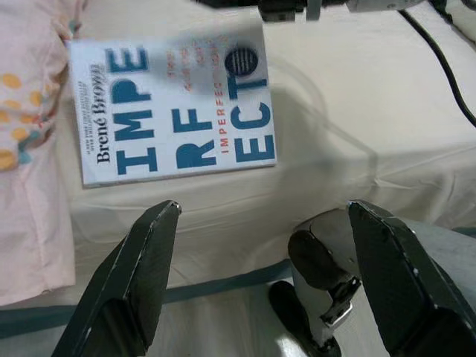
distance from camera to the book @ x=174, y=107?
A: 17 centimetres
B: 34 centimetres
B: 34 centimetres
Please work out how wide the book @ x=174, y=107 is.
A: 12 centimetres
B: 21 centimetres
B: 21 centimetres
